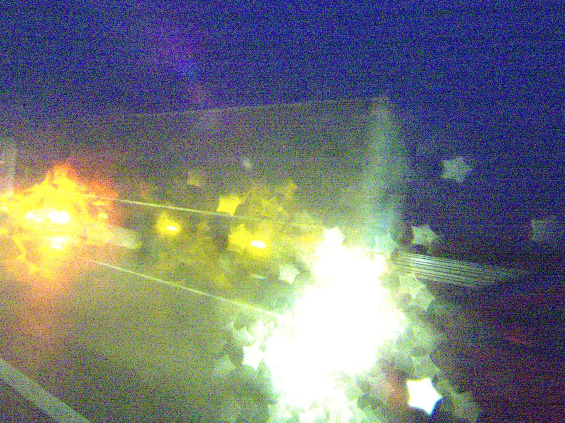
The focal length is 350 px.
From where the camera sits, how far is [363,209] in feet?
21.4

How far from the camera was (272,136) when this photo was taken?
7.63 metres

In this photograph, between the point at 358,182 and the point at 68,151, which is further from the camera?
the point at 68,151

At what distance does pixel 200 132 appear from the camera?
872 cm

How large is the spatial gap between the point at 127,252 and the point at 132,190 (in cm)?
171

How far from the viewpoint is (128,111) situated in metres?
10.1

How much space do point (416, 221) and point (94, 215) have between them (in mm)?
9309

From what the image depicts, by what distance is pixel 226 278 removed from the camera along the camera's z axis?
26.1 ft

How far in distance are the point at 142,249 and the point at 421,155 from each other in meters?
7.22

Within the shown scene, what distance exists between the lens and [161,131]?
9.33m

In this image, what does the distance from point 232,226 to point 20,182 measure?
33.7 feet

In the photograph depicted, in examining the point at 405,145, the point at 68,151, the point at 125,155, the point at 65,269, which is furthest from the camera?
the point at 68,151

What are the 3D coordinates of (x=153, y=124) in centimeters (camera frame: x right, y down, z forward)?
(-357, -233, 960)

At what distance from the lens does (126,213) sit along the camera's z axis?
384 inches

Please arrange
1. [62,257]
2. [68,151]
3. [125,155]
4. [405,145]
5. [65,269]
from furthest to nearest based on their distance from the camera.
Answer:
[68,151] → [125,155] → [62,257] → [65,269] → [405,145]

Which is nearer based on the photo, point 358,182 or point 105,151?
point 358,182

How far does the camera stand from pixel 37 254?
26.2ft

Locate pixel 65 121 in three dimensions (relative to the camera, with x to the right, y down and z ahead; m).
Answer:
(-7.49, -2.98, 11.82)

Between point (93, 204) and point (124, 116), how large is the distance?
109 inches

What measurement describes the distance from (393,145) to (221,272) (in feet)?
14.9

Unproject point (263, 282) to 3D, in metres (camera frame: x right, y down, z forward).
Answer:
(-0.41, 1.47, 7.38)

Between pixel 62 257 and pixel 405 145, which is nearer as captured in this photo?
pixel 405 145

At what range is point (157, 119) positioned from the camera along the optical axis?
949 cm
